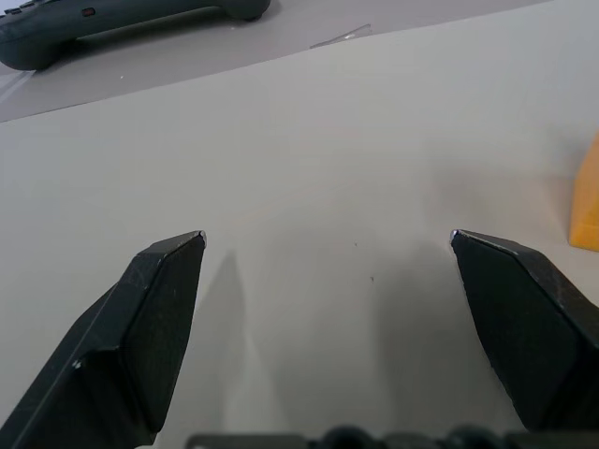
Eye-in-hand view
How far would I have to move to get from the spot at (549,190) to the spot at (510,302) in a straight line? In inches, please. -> 2.6 in
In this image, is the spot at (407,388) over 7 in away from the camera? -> no
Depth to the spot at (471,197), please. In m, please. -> 0.123 m
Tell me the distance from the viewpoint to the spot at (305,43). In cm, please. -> 24.8 cm
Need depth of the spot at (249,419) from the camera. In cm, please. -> 9.0 cm
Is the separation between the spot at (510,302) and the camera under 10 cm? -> yes
